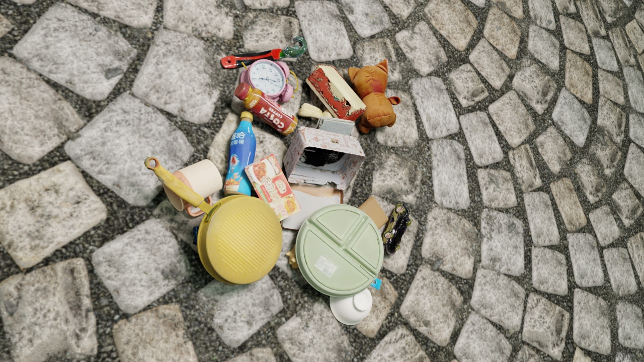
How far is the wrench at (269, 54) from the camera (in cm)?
125.4
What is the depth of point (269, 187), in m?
1.073
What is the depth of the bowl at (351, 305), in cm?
116.1
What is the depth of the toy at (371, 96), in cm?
132.6
